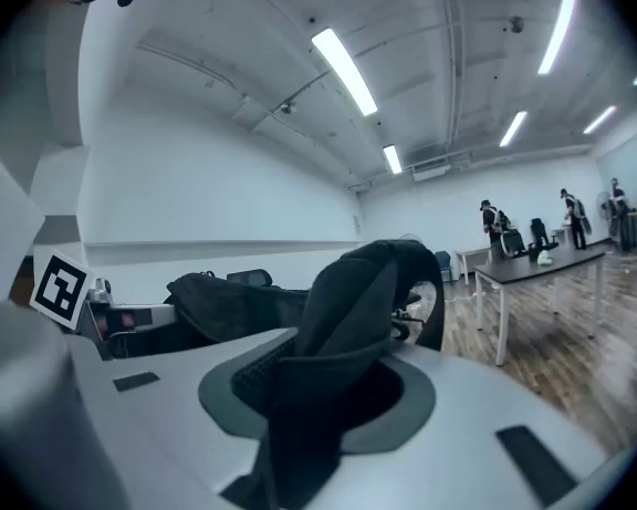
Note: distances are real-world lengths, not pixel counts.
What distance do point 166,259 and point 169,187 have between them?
60.9 centimetres

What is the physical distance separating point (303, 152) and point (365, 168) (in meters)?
1.863

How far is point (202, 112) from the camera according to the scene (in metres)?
1.277

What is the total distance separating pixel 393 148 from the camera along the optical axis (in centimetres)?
239.5

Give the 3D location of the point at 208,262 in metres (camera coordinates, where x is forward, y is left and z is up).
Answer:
(1.406, 1.035, -0.077)

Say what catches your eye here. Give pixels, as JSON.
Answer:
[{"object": "fabric", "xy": [344, 325]}]

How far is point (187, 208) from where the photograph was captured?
1.204 meters

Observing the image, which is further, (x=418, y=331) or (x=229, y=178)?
(x=418, y=331)

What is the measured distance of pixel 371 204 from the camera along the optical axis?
15.108ft

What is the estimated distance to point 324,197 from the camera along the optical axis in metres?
3.137

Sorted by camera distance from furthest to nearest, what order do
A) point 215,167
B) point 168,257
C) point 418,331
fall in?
point 418,331 → point 215,167 → point 168,257

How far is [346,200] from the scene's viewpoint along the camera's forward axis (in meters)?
4.010

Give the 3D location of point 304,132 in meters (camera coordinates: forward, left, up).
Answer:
(2.140, 0.205, 1.827)

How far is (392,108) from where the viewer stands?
6.705 feet

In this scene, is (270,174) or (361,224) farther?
(361,224)

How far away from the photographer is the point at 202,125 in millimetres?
1297

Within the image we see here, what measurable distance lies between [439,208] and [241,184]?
439.5cm

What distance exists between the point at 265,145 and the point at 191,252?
175.1 centimetres
